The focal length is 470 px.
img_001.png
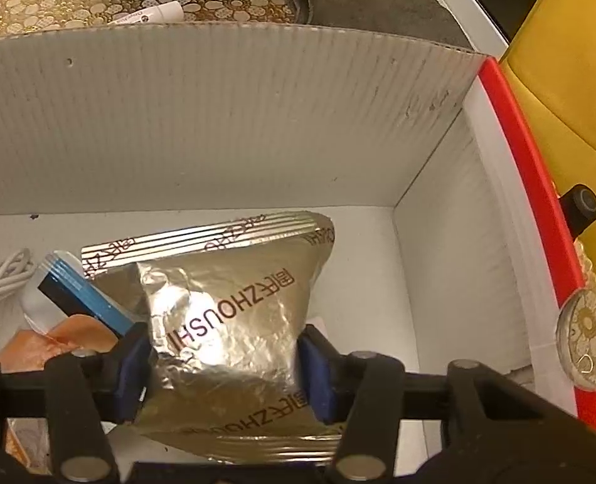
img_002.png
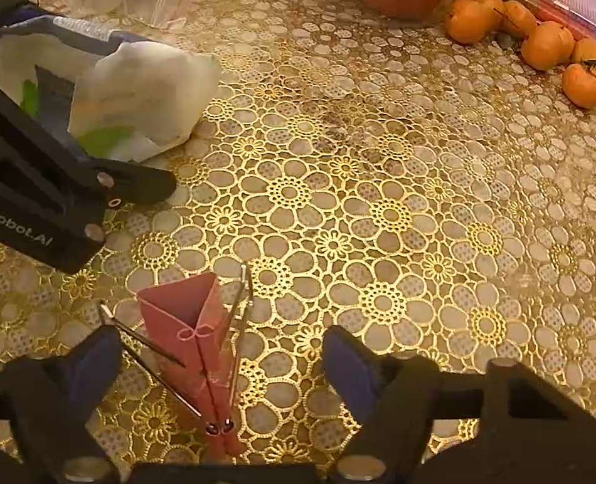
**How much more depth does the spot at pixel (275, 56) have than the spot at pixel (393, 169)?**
The distance from the camera to the spot at pixel (275, 56) exceeds that to the spot at pixel (393, 169) by 0.043 m.

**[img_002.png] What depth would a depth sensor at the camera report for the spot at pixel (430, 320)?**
The camera is separated from the spot at pixel (430, 320) by 0.192 m.

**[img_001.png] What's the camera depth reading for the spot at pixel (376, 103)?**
Measured from the camera, the spot at pixel (376, 103) is 0.169 m away.

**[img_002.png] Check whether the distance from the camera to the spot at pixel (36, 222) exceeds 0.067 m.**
yes

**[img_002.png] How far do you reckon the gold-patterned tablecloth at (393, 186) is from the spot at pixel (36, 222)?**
The spot at pixel (36, 222) lies at a distance from the gold-patterned tablecloth at (393, 186) of about 0.166 m.

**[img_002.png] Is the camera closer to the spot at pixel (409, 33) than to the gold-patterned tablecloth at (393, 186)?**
no

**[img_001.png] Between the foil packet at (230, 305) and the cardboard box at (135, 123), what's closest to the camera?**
In the depth comparison of the foil packet at (230, 305) and the cardboard box at (135, 123), the closer one is the foil packet.

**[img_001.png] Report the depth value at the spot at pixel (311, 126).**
Looking through the camera, the spot at pixel (311, 126) is about 0.178 m away.

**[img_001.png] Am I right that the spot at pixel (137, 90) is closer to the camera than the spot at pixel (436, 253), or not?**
yes

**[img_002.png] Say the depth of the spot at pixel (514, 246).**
Measured from the camera, the spot at pixel (514, 246) is 0.220 m away.

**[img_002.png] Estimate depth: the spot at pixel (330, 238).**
The camera depth at the spot at pixel (330, 238) is 0.209 m.

